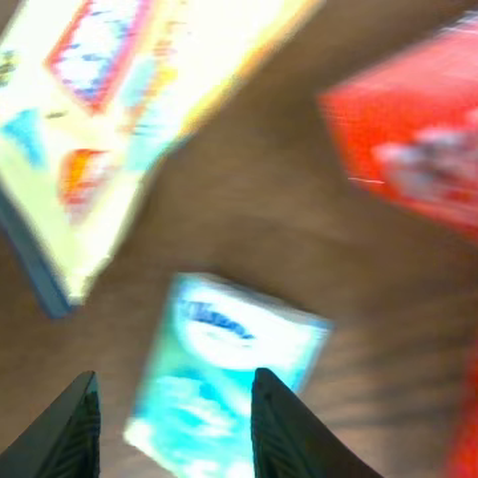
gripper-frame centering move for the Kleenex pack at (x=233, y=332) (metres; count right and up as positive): (0.020, -0.025)
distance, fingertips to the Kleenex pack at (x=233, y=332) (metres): 0.062
